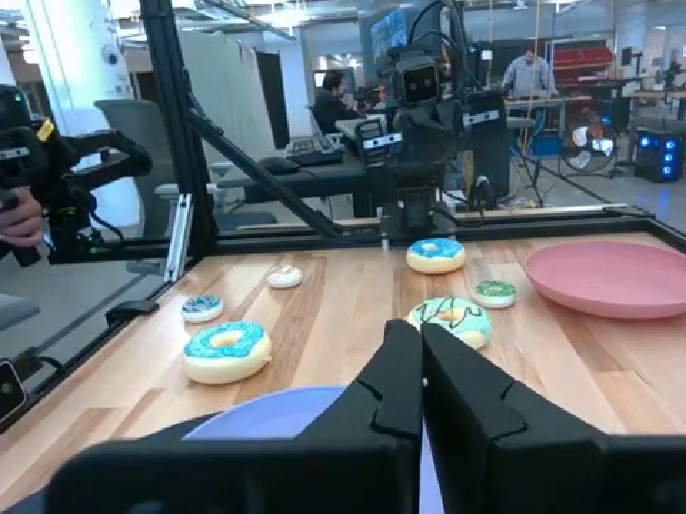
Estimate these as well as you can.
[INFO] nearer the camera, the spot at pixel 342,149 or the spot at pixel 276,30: The spot at pixel 342,149
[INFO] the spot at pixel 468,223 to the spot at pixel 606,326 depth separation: 32 centimetres
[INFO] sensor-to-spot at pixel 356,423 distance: 6 centimetres
